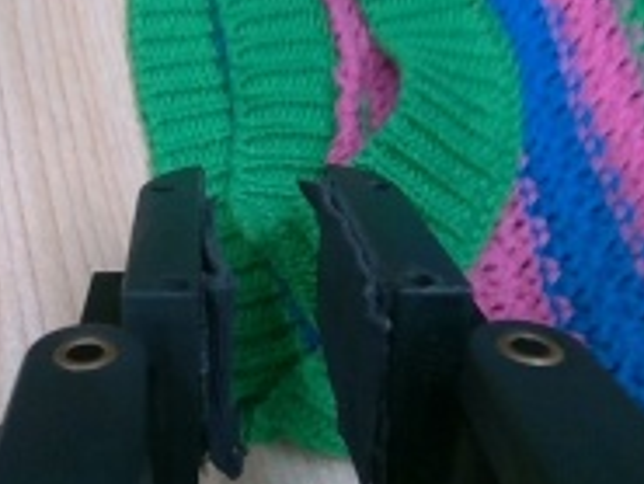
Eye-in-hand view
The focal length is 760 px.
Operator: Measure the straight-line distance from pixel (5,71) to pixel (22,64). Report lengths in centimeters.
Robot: About 0.3 centimetres.
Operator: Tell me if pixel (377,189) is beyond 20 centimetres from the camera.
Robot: nope
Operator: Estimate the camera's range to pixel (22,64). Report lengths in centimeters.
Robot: Somewhere near 13.3 centimetres.
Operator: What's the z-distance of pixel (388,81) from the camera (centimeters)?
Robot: I'd estimate 13.6 centimetres.
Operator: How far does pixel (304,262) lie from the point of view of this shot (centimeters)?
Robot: The depth is 10.9 centimetres.
